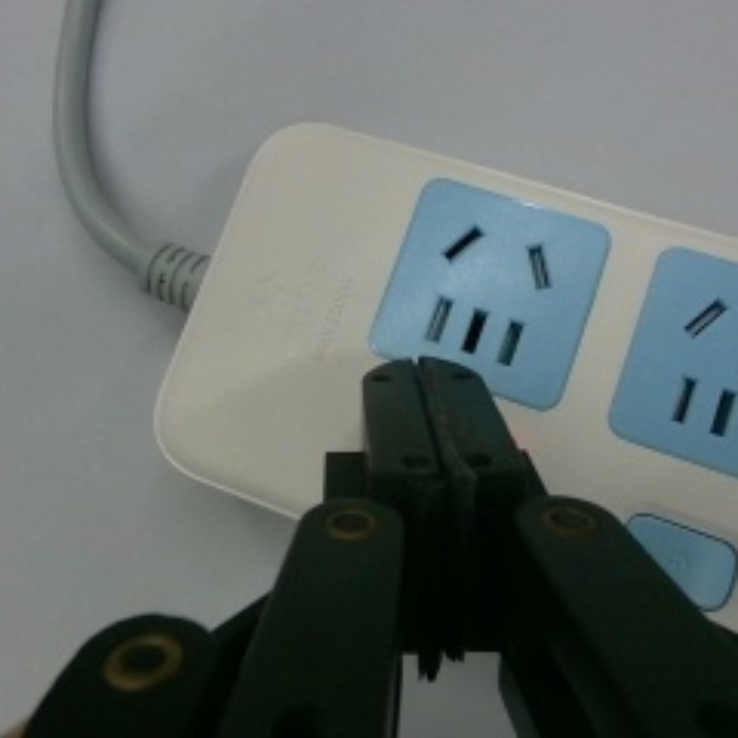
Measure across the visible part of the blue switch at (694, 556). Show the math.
Actual span ≈ 1.6 cm
Edges: (656, 518), (730, 592)
Apparent span = √((730 - 656)² + (592 - 518)²) = 105 px
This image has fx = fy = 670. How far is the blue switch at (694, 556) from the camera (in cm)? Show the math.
Depth = focal length × actual span / apparent span = 670 × 1.6 / 105 = 10.2 cm
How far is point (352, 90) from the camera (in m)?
0.160
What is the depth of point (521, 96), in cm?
15.5
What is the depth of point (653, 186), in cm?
14.7
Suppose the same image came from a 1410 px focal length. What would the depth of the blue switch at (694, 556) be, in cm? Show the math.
Depth = focal length × actual span / apparent span = 1410 × 1.6 / 105 = 21.5 cm
